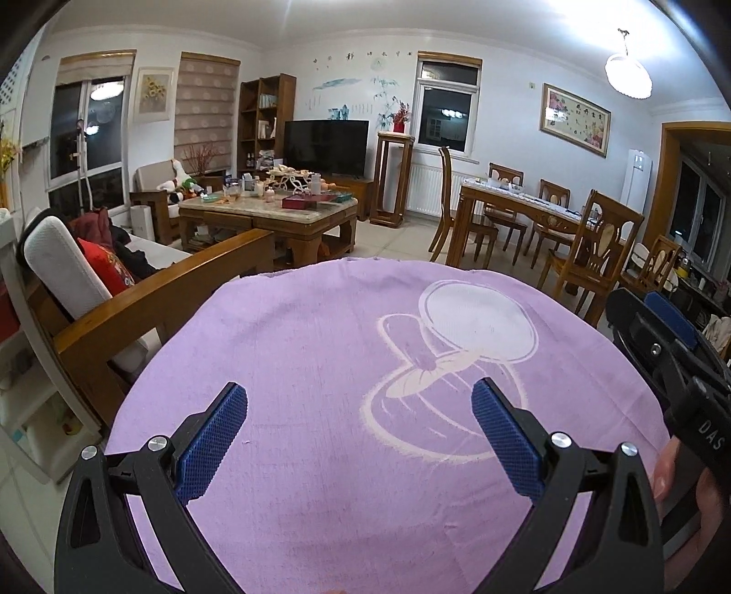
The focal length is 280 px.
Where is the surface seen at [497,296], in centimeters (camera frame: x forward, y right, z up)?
(38.6, 20.4, 1.3)

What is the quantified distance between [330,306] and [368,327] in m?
0.055

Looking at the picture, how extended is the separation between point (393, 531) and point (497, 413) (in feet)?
0.360

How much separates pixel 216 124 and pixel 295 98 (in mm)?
1230

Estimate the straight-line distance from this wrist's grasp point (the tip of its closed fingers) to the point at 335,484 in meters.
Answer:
0.084

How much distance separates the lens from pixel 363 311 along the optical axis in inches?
12.74

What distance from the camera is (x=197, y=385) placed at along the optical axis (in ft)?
0.649

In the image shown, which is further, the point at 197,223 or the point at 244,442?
the point at 197,223

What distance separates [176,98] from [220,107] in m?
0.816

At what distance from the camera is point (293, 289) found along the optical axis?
341mm

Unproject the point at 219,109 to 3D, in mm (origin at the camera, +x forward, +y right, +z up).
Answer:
(2951, -2023, 2815)

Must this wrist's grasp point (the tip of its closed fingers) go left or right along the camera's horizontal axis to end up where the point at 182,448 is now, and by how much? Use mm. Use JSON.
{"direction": "left", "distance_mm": 52}

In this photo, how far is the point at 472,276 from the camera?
0.433 meters

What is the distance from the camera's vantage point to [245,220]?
176.5cm

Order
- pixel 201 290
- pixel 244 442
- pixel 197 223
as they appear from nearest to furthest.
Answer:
pixel 244 442, pixel 201 290, pixel 197 223

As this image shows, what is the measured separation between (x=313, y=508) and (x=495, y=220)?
303.1 centimetres

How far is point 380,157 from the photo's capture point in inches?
117.14

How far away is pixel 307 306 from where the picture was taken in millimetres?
317

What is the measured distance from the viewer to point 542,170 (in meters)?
2.630

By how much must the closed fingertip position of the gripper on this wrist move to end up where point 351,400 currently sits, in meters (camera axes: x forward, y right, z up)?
(0.084, -0.007, -0.040)

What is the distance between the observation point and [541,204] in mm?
1581

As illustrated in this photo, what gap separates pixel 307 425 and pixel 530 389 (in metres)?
0.213

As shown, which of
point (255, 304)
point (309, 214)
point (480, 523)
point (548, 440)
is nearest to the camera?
point (548, 440)

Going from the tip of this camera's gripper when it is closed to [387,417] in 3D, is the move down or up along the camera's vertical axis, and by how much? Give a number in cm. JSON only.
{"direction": "down", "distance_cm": 5.1}

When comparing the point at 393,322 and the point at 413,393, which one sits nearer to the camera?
the point at 413,393

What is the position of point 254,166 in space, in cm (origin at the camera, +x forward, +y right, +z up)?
(366.1, -159.4, 209.9)
